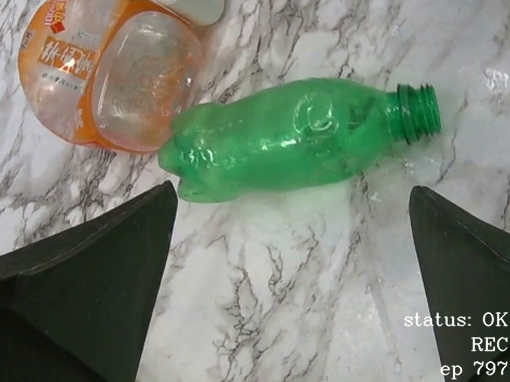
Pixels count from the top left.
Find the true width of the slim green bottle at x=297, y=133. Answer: approx. 5.7 cm
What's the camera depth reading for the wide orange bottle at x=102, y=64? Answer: approx. 25.9 cm
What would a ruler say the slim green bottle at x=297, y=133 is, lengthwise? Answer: approx. 16.0 cm
